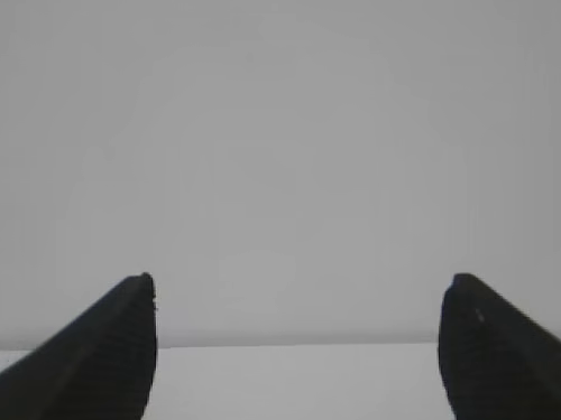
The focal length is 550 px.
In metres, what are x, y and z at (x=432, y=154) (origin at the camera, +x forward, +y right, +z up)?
(0.560, 0.157, 0.058)

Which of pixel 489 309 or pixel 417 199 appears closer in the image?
pixel 489 309

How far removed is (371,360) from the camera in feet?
2.018

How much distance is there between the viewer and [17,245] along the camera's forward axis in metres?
0.676

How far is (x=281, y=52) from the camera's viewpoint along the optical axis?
0.540m

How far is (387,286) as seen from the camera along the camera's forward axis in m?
0.637

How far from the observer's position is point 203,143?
591 mm

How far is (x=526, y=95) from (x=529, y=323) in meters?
0.493

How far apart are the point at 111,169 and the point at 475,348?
1.868 ft

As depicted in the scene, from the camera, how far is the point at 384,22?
20.41 inches

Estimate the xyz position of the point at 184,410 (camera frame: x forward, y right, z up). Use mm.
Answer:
(596, -100, -209)

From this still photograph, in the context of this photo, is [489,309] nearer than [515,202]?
Yes

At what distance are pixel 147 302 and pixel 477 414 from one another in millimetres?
67

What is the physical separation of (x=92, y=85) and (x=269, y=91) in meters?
0.188

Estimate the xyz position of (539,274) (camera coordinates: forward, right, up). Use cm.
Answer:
(60.3, 28.4, -7.1)

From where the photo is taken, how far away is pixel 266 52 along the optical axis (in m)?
0.542

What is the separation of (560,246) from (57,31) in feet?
1.870

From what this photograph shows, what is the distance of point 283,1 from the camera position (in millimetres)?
524

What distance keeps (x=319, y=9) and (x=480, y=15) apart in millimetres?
152

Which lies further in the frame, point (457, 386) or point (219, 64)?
point (219, 64)

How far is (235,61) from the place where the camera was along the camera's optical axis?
55.0cm
